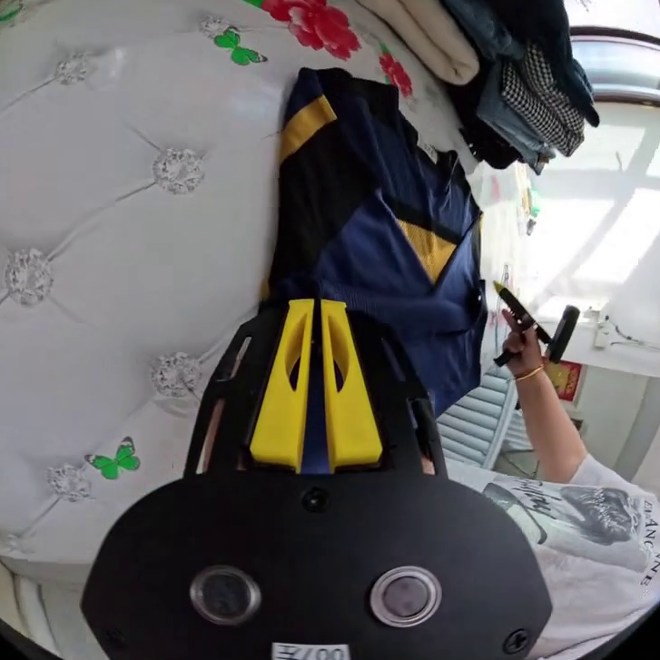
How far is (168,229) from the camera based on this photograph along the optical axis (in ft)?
0.455

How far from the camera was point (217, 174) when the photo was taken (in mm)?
151

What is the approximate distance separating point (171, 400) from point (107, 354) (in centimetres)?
5.6

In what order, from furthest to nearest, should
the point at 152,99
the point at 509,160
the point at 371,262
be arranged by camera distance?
the point at 509,160
the point at 371,262
the point at 152,99

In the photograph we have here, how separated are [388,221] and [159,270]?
0.235m

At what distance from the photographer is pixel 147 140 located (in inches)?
4.36

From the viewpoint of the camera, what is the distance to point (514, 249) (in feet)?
3.335

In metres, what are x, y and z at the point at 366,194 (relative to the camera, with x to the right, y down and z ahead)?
(0.039, -0.138, 0.238)

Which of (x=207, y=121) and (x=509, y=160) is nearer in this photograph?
(x=207, y=121)

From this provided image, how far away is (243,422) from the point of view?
69 millimetres

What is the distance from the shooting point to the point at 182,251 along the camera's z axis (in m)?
0.149

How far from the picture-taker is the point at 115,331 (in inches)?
5.04

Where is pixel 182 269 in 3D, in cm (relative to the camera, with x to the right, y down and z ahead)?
(-9.9, -3.9, 15.2)

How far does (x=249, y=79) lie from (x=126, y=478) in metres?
0.335

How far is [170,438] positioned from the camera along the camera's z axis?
0.162m

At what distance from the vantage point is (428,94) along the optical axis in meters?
0.326

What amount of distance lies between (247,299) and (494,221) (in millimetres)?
837

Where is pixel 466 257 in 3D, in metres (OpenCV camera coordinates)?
(0.276, -0.140, 0.459)

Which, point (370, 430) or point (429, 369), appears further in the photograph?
point (429, 369)

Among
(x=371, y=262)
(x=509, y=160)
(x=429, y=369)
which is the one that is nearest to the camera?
(x=371, y=262)

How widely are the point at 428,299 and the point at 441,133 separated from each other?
1.081 feet

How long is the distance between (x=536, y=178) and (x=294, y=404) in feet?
7.943

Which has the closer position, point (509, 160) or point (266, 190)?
point (266, 190)
